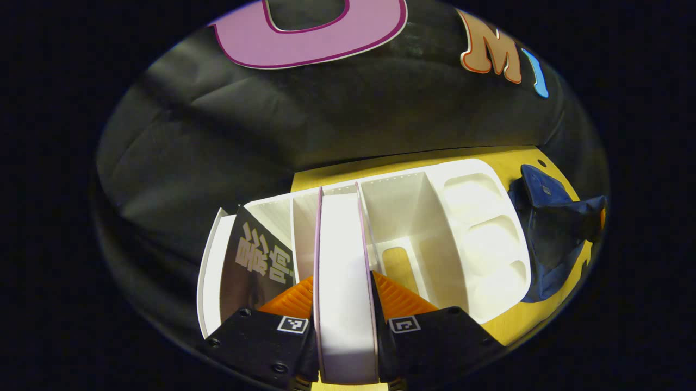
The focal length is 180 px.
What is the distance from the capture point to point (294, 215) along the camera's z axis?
18.9 cm

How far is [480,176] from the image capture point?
0.180m

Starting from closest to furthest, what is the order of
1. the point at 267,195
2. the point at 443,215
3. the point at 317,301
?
the point at 317,301 → the point at 443,215 → the point at 267,195

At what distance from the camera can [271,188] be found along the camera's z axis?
45.8 centimetres

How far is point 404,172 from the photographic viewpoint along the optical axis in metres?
0.192

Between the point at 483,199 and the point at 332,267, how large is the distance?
199 mm

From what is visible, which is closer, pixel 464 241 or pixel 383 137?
pixel 464 241

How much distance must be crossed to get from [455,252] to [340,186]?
5.84 inches

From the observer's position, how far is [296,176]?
1.561 feet

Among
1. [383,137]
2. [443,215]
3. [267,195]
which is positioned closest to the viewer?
[443,215]

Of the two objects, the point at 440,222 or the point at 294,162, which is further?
the point at 294,162

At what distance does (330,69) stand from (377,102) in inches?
4.35

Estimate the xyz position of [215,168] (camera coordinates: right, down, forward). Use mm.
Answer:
(-304, -82, 312)

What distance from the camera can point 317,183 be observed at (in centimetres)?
47.0

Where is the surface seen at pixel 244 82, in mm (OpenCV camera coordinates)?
(-167, -217, 184)

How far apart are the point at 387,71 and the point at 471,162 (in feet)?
0.681

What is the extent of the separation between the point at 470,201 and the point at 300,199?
0.203 m

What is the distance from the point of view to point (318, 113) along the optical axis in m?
0.277

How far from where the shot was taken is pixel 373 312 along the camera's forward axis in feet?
0.270

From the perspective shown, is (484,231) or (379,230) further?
(379,230)

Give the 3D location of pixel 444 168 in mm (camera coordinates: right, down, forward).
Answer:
(118, -43, 185)

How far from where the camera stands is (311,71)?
195 millimetres

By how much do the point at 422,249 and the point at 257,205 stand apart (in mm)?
252
